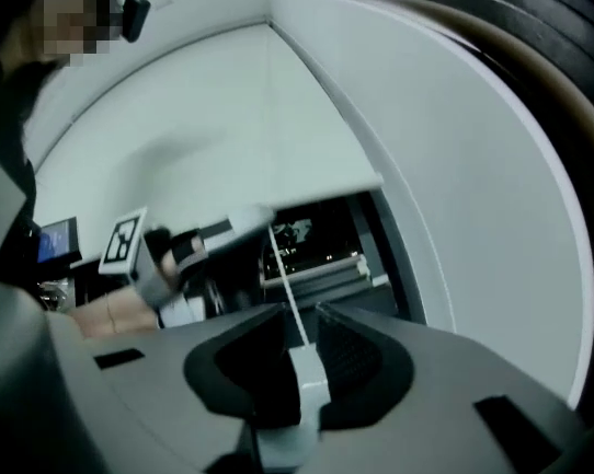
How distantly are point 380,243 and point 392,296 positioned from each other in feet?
0.346

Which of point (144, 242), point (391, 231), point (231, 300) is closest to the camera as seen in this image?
point (144, 242)

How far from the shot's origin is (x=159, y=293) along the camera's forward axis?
0.403 ft

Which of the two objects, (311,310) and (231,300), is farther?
(311,310)

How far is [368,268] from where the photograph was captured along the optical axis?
0.946 ft

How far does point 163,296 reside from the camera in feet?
0.408

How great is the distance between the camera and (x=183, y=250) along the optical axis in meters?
0.145

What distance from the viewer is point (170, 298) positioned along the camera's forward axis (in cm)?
12.8

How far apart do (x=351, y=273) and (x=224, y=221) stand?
9.38 inches

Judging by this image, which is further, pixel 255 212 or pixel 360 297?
pixel 360 297

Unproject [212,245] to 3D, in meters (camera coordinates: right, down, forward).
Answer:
(-0.080, 0.009, 0.146)

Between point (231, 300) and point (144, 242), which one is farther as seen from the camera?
point (231, 300)

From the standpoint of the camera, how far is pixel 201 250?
14.5 cm

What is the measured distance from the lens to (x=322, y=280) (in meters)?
0.298

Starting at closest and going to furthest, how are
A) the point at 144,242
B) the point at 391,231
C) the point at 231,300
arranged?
1. the point at 144,242
2. the point at 231,300
3. the point at 391,231

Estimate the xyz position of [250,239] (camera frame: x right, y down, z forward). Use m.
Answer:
(-0.047, 0.002, 0.164)

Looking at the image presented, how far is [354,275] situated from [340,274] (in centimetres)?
2.7

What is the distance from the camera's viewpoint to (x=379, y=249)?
0.971 feet

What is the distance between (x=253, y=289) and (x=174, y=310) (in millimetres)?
87

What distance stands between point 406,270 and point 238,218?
0.278 m

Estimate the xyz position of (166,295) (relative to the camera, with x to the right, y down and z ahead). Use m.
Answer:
(-0.119, 0.055, 0.125)

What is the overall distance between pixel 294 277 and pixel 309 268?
0.033 m

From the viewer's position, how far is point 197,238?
0.487ft
